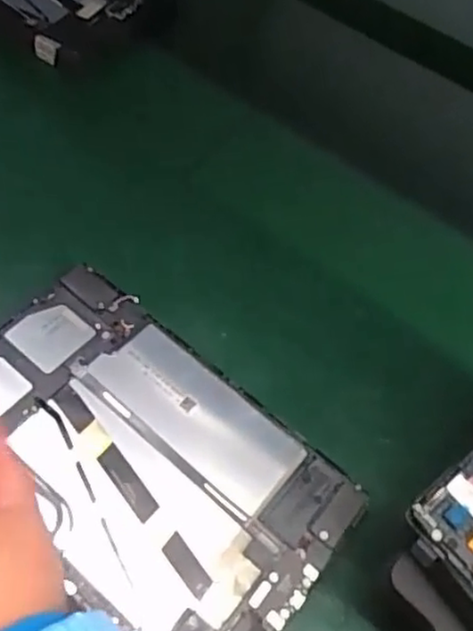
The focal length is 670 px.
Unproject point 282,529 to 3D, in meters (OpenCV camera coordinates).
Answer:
(0.026, 0.119, 0.381)

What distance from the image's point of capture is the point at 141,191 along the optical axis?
1.954 feet

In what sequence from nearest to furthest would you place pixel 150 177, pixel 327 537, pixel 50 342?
1. pixel 327 537
2. pixel 50 342
3. pixel 150 177

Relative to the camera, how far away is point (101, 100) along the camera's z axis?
2.043 ft

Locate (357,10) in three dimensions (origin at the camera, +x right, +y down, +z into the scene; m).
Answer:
(0.134, -0.338, 0.725)

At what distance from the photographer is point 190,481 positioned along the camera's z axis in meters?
0.390

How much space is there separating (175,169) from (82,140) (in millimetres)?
89

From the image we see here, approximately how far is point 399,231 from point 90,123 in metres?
0.297

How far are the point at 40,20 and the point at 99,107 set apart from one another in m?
0.093

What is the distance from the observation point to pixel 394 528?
16.28 inches

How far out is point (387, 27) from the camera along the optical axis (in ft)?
2.329

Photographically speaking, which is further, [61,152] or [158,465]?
[61,152]

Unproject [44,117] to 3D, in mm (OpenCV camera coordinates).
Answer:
(-176, -180, 598)

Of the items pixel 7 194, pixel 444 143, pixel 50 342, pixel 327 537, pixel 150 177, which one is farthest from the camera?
pixel 444 143

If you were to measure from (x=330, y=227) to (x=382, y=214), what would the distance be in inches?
1.85

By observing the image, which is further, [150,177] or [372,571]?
[150,177]

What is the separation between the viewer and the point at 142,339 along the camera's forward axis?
432 mm

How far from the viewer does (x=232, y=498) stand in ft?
1.271

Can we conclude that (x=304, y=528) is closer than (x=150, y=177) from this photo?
Yes

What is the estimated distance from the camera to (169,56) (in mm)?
640

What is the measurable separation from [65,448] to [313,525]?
0.149 metres

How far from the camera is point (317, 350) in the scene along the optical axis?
0.491 metres

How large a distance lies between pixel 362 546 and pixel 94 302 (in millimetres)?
227
